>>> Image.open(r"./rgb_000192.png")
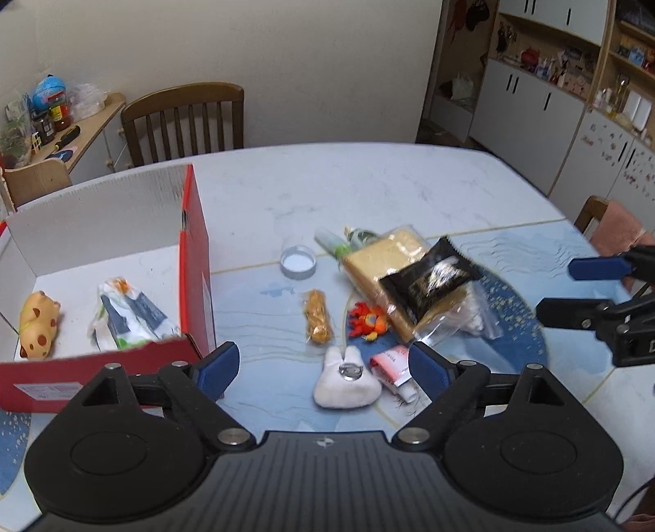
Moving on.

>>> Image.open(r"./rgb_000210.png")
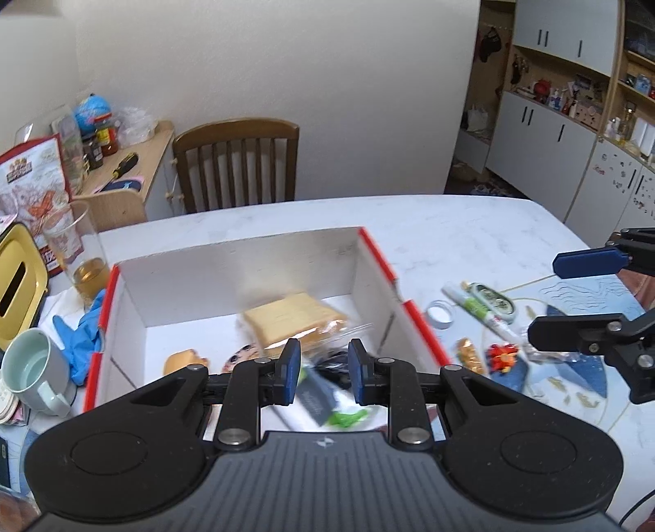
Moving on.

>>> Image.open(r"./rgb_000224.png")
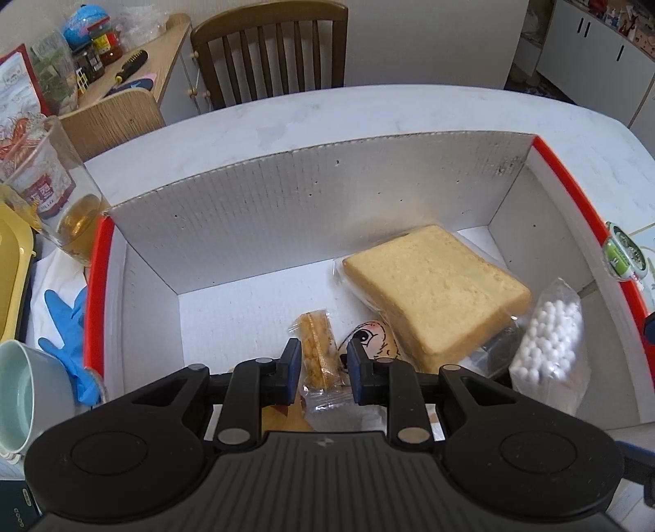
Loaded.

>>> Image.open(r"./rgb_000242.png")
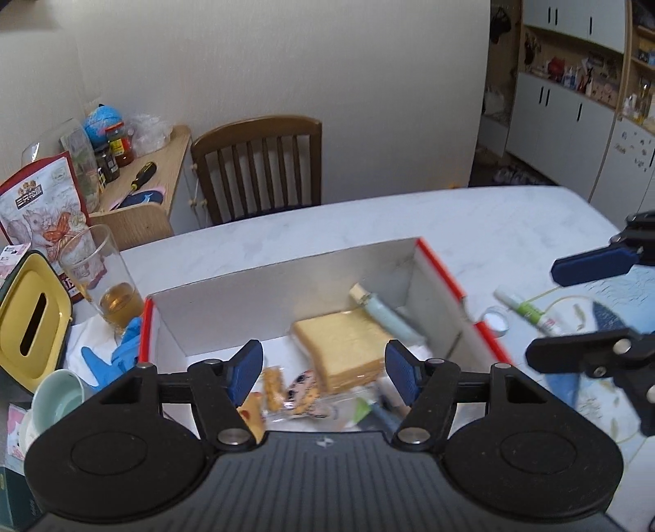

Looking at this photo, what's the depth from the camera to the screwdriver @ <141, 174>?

The range from the camera to the screwdriver @ <141, 174> is 61.4cm.

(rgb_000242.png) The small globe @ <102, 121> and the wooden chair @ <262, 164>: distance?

The segment joining the small globe @ <102, 121> and the wooden chair @ <262, 164> has a length of 60.1cm.

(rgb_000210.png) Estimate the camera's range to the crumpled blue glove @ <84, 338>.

The camera sees the crumpled blue glove @ <84, 338> at a depth of 26.8cm.

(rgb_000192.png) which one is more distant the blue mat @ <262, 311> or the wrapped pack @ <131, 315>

From the camera's viewpoint, the farther of the blue mat @ <262, 311> and the wrapped pack @ <131, 315> is the blue mat.

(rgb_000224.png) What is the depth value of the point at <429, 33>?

The distance between the lens and the point at <429, 33> is 81.2cm.

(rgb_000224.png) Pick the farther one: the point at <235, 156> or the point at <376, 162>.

Of the point at <235, 156> and the point at <376, 162>, the one farther from the camera is the point at <235, 156>.

